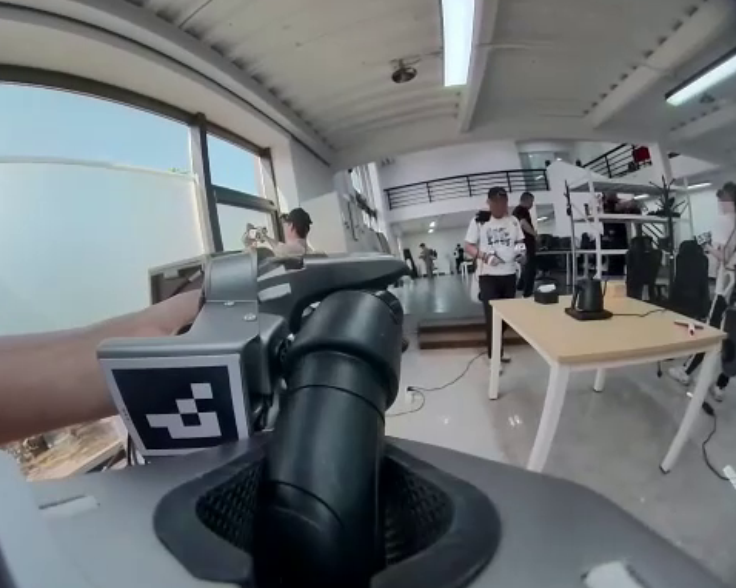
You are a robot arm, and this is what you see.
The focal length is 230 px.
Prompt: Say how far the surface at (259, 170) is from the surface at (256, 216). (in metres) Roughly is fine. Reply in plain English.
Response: About 0.6 m apart.

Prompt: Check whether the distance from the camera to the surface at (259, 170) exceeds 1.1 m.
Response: yep

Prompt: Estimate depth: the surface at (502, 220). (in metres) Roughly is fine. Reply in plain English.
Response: 2.0 m from the camera.

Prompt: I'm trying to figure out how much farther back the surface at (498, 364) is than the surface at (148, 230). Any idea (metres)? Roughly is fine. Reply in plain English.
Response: It's 0.5 m farther away.

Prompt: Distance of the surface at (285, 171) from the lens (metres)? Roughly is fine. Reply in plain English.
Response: Estimated at 2.2 m.

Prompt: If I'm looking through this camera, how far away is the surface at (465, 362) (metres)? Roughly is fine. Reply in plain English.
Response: Around 2.2 m.

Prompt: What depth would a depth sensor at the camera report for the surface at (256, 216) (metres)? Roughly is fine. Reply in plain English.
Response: That's 2.0 m.

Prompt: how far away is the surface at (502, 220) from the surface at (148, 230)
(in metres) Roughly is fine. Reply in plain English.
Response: Around 2.7 m, point to point.

